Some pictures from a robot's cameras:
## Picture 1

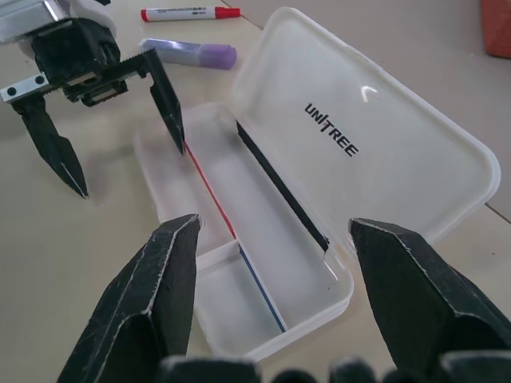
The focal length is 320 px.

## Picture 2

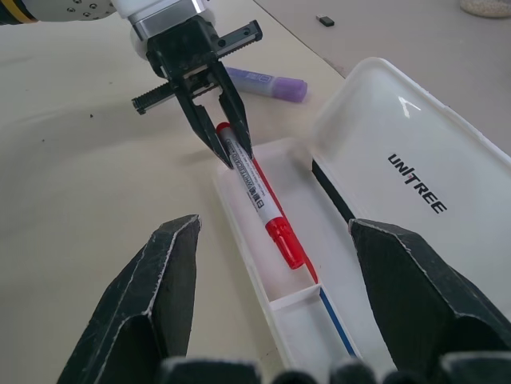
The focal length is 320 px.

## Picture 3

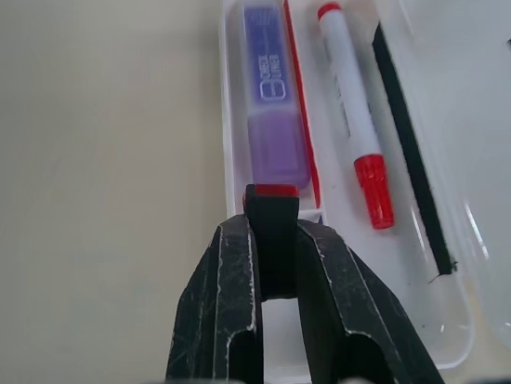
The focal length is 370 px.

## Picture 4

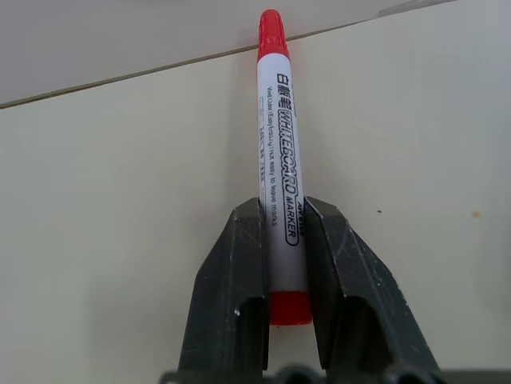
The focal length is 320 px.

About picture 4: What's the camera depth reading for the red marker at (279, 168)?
around 97 mm
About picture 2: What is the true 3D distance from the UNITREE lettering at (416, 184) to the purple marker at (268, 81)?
around 198 mm
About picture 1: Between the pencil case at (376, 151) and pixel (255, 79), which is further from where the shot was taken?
pixel (255, 79)
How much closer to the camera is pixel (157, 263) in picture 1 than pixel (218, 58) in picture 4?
73 mm
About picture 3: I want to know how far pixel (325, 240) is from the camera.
around 80 mm
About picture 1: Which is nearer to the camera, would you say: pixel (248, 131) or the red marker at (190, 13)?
pixel (248, 131)
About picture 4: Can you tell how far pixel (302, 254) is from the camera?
around 84 mm
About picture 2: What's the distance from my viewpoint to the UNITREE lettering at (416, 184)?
around 209 mm
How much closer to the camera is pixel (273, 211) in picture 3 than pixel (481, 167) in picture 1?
58 mm
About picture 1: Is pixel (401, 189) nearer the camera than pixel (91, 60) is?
yes
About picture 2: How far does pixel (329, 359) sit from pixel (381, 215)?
around 103 mm
